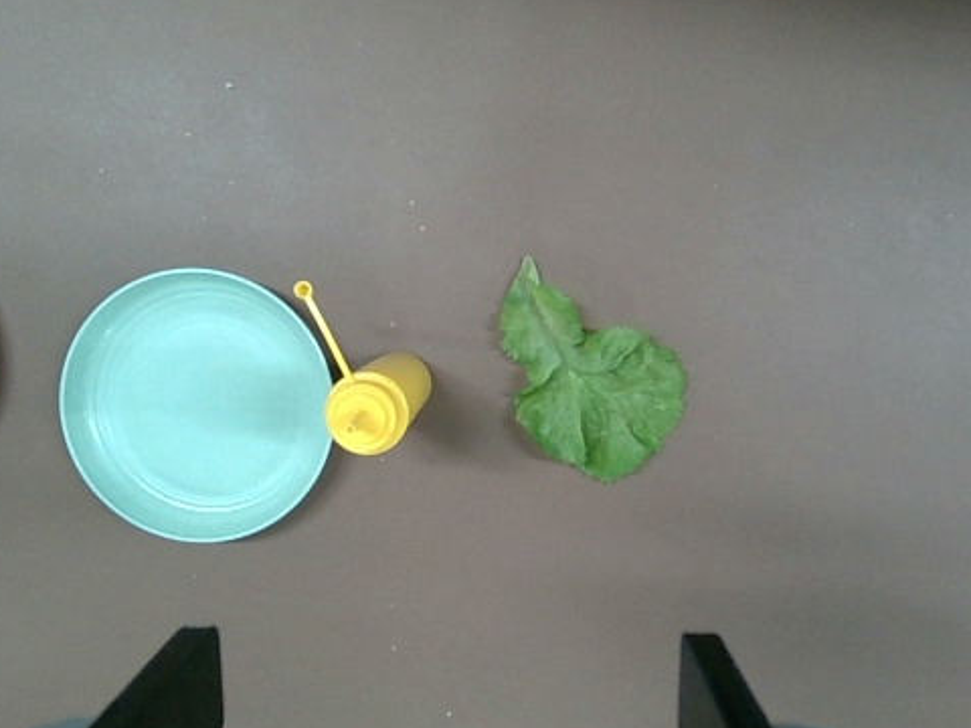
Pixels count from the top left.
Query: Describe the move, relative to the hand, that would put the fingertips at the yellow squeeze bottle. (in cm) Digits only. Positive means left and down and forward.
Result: +6, -1, +27
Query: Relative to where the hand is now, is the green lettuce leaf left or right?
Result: right
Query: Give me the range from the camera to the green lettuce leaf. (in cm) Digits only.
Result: 57
